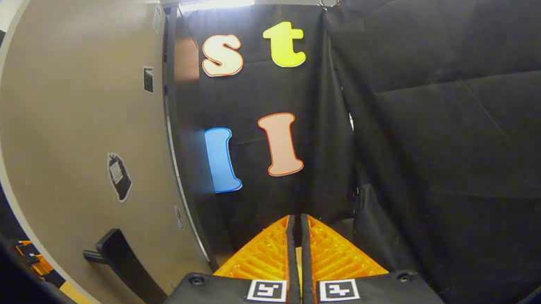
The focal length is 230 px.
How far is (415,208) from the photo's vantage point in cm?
63.5

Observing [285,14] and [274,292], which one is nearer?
[274,292]

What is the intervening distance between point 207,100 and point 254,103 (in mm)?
204

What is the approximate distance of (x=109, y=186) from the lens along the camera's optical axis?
16.8 cm

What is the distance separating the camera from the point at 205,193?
1.742 ft

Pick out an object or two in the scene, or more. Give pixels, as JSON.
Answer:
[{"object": "dark handle", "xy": [123, 261]}]

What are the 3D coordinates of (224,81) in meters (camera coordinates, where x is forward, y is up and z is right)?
(0.916, 0.342, -0.209)

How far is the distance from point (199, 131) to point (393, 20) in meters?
0.80

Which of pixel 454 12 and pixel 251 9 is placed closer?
pixel 454 12

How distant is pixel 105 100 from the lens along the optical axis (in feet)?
0.56

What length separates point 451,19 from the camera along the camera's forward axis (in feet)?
1.24

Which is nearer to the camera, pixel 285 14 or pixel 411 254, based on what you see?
pixel 411 254

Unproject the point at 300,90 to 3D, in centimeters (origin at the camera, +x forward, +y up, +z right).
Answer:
(99.9, 32.5, 13.7)

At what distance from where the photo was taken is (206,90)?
89.6cm

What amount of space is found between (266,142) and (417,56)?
71.6cm

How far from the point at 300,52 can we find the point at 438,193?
926 mm

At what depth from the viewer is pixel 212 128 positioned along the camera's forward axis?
2.949ft

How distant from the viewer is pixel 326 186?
3.310ft
